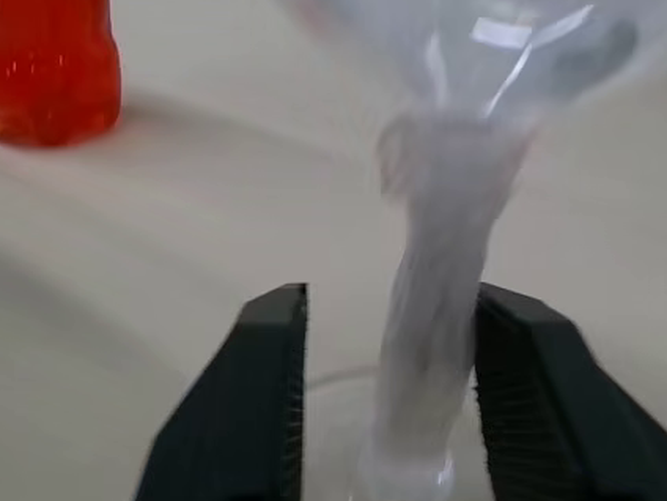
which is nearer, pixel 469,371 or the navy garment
Can't see any navy garment
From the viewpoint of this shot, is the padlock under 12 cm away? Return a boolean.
Not visible
Less than 10 cm from the camera: is that where the drink is? Return a boolean.
False
